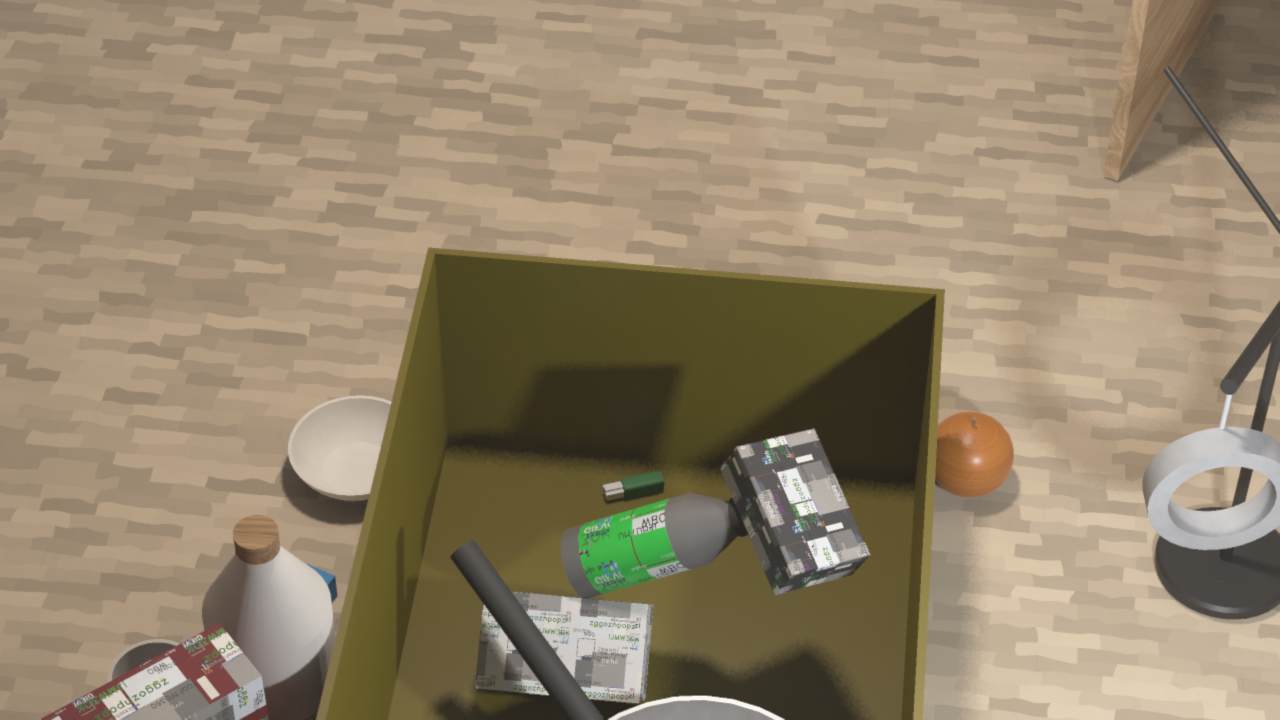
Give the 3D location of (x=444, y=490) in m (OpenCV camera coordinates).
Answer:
(-0.160, 0.107, 2.273)

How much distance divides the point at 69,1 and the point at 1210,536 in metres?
1.295

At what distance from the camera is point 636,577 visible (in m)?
2.054

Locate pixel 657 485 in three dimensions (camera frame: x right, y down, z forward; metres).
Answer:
(0.014, 0.102, 2.263)

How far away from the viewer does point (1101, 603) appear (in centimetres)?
219.8

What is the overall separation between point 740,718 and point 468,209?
681 millimetres

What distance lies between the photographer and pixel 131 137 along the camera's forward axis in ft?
8.446

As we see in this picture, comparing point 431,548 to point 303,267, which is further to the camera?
point 303,267

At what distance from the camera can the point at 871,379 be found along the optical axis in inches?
86.62

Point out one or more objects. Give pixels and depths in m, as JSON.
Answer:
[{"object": "bottle", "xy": [275, 618], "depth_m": 1.859}]

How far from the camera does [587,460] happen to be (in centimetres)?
229.6

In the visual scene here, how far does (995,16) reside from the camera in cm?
270.0

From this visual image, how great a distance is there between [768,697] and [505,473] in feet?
1.013

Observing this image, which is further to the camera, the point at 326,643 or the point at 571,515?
the point at 571,515

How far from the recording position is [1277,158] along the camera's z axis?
256.0 cm

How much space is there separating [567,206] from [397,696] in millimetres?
564

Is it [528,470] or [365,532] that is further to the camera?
[528,470]

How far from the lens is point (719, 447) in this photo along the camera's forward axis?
2278mm
